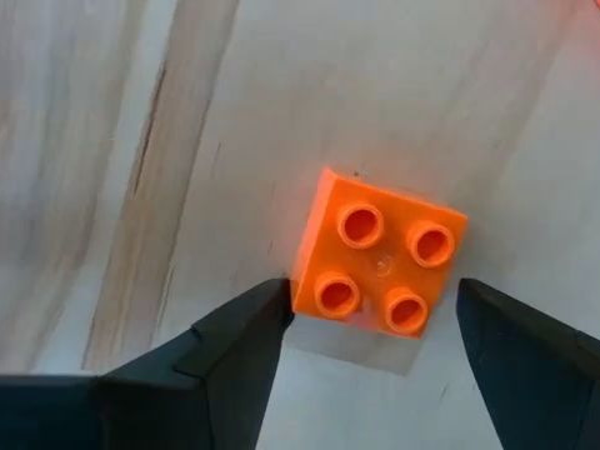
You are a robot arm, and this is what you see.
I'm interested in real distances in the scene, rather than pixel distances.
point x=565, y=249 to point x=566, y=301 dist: 18 millimetres
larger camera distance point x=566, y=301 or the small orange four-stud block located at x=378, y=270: Point x=566, y=301
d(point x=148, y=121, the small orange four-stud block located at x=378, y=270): 65 millimetres
